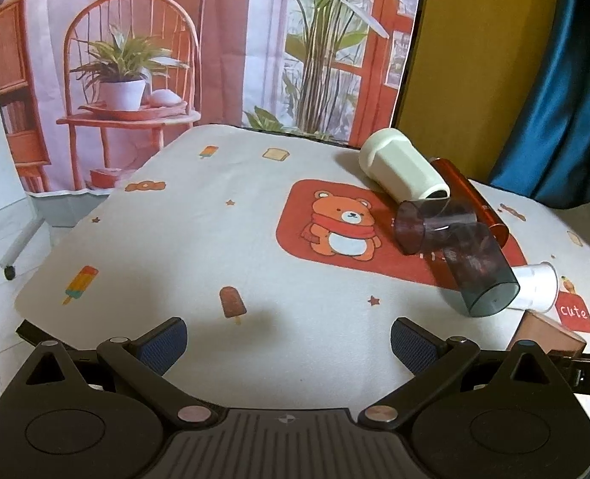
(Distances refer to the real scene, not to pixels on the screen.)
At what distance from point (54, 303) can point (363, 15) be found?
78.1 centimetres

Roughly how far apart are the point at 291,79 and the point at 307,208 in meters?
0.439

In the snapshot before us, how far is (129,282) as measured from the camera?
28.9cm

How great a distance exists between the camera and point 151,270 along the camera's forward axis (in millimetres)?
306

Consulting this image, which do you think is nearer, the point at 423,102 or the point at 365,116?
the point at 423,102

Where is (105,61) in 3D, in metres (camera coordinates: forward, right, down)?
(0.616, -0.485, -0.463)

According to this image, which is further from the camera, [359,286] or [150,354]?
[359,286]

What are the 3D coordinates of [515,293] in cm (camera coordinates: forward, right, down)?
(29.2, 24.9, 6.0)

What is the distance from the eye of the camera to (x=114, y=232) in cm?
33.9

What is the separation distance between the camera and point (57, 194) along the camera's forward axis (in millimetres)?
861

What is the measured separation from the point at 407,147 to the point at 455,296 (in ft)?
0.758

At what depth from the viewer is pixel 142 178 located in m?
0.436

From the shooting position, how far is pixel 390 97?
28.32 inches

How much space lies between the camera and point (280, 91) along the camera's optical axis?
0.718 meters

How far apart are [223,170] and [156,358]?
15.98 inches

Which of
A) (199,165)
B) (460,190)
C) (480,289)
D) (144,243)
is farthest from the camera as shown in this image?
(199,165)

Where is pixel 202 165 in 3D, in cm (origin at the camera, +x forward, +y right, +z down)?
(48.1, -14.6, -11.8)

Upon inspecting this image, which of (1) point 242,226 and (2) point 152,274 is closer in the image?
(2) point 152,274

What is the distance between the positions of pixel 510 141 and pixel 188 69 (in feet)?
2.459

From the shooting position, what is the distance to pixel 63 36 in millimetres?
537

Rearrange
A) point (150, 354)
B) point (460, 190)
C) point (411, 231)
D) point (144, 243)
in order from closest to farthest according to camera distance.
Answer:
point (150, 354)
point (144, 243)
point (411, 231)
point (460, 190)

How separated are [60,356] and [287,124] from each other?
779 mm

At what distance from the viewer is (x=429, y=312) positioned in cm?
31.0
